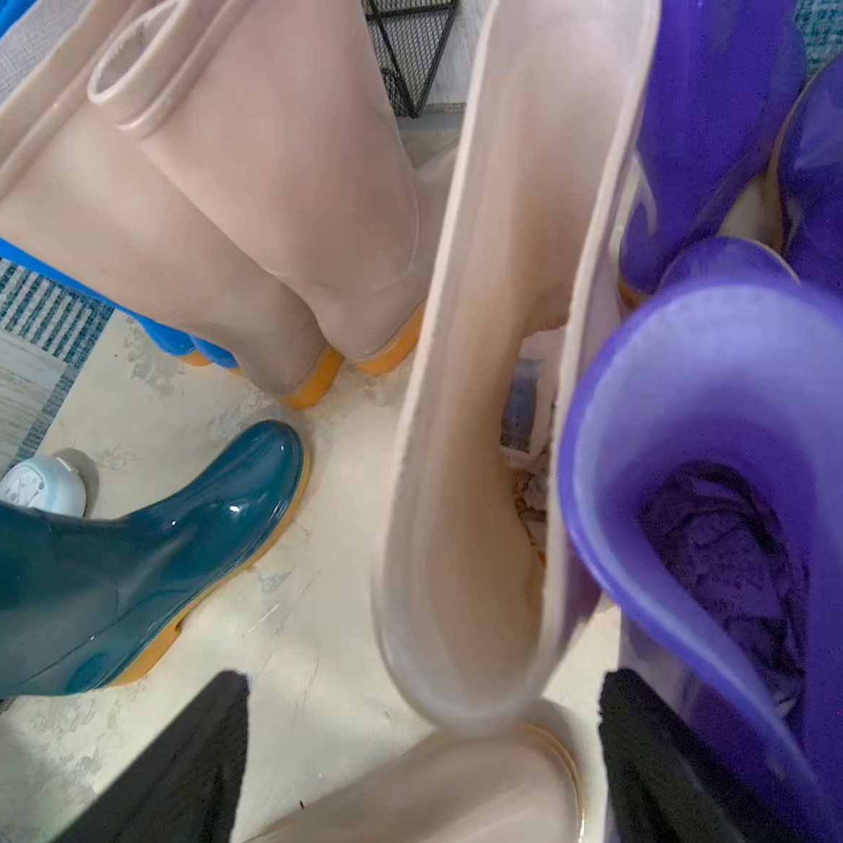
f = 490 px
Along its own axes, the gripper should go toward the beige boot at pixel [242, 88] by 8 cm to the left and 12 cm up.
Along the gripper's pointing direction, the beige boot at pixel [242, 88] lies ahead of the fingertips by 19 cm.
